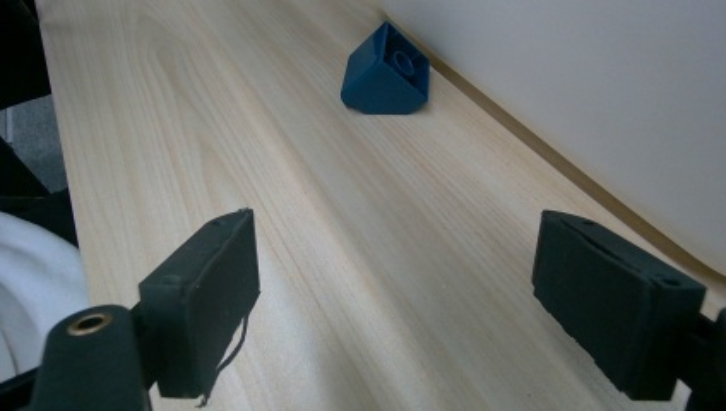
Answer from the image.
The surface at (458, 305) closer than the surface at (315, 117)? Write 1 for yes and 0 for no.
1

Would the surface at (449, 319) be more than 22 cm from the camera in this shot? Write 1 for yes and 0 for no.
0

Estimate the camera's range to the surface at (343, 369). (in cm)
12.5

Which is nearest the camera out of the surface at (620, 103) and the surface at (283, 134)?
surface at (620, 103)

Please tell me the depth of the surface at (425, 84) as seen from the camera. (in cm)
18.3

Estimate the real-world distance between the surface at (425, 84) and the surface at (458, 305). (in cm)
10.7

